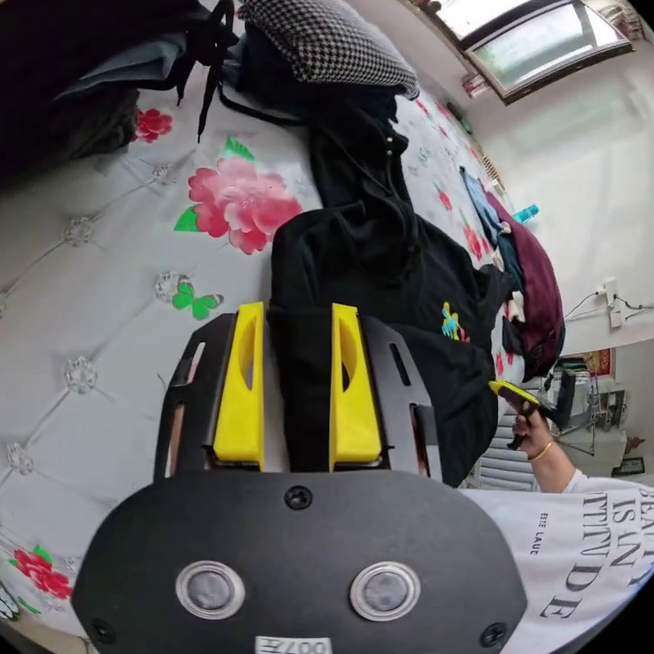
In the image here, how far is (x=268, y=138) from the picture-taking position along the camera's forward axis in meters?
0.291

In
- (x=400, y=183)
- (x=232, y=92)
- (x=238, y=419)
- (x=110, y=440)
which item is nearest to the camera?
(x=238, y=419)

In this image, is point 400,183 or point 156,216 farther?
point 400,183

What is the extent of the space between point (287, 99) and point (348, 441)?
0.460 m

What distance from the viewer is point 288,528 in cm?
4.3

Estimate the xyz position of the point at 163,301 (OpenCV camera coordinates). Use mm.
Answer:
(-150, -21, 195)

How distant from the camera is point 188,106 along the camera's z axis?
0.220 metres

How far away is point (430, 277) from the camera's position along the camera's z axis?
1.506 feet

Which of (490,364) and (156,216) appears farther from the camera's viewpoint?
(490,364)

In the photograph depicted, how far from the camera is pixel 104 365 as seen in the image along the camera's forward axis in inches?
6.13

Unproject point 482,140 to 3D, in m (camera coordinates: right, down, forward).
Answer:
(1.348, -1.493, 1.457)

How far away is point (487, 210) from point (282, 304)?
3.468 ft

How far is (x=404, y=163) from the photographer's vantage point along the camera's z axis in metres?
0.529

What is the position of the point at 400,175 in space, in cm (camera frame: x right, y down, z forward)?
(14.9, -29.0, 41.6)

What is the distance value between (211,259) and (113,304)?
10.7cm

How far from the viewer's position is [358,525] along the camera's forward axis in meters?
0.045

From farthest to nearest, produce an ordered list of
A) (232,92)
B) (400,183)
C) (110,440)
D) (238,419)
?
(400,183)
(232,92)
(110,440)
(238,419)

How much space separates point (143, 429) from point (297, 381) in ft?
0.498

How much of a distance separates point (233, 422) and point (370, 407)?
43mm

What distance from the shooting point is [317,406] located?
24.1cm

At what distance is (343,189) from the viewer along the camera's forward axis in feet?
1.127

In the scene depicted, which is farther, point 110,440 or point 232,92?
point 232,92

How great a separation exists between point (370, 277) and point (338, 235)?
82 millimetres
